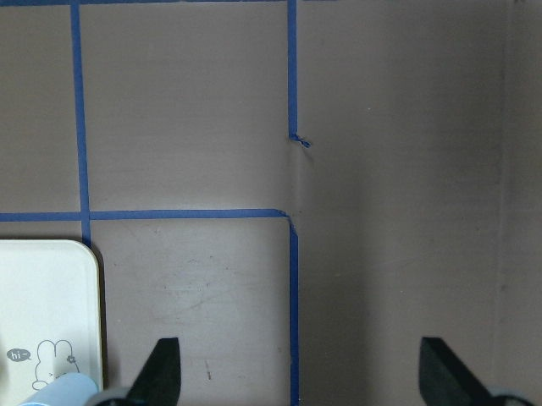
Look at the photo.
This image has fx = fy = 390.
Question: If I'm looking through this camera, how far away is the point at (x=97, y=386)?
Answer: about 465 mm

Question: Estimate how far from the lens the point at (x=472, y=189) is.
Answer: about 448 mm

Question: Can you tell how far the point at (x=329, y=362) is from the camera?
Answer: about 466 mm

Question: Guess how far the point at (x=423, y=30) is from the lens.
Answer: about 433 mm

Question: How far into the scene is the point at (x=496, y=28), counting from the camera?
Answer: about 433 mm

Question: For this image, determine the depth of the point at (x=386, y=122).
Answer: about 441 mm

